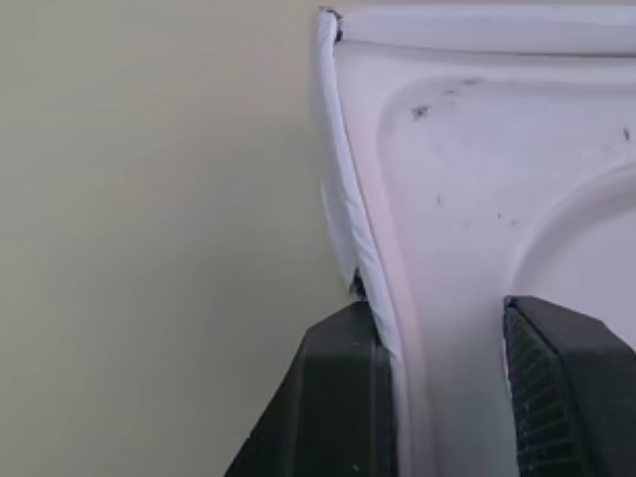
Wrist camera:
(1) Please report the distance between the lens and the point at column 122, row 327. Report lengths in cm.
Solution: 10.8cm.
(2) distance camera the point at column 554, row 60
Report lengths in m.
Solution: 0.111m.
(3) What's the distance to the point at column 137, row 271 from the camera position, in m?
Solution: 0.110m.
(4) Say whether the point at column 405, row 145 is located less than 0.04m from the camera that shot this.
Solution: No.
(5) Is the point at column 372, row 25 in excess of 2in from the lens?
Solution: Yes.
